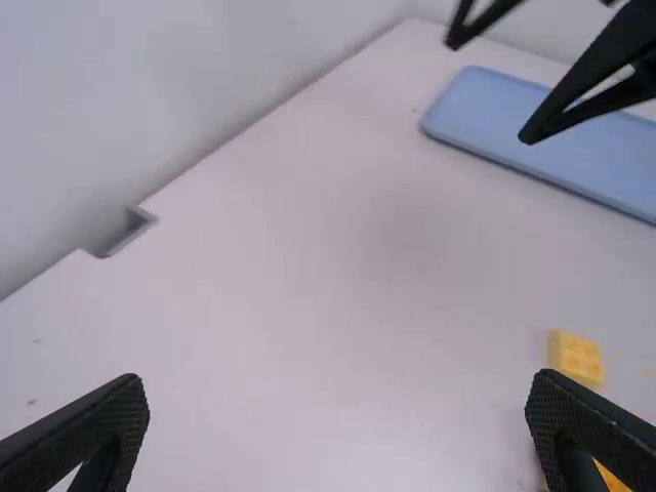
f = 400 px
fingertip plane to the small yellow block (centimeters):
17.8
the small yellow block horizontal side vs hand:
right
